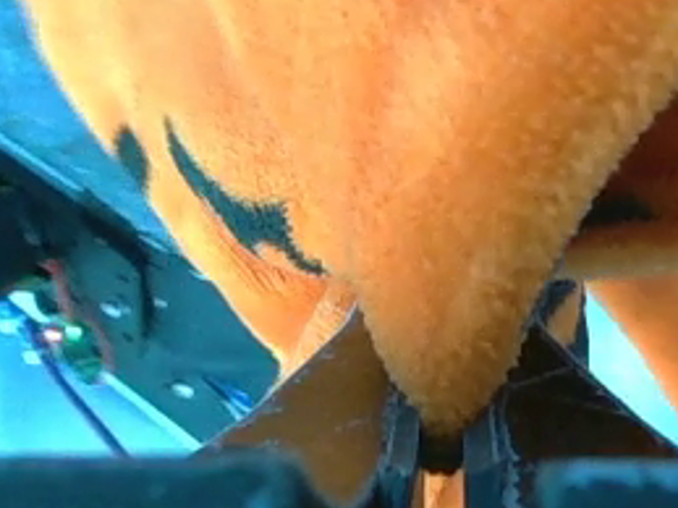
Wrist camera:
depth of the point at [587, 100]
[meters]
Close to 0.084 meters.
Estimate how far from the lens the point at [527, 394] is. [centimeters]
Looks like 9.1 centimeters.
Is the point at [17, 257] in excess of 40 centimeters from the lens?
yes
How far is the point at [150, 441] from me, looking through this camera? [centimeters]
I'd estimate 59.9 centimeters.
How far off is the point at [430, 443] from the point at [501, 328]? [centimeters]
They're about 1.4 centimeters apart.
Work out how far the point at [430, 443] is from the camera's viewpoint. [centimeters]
The depth is 8.5 centimeters.
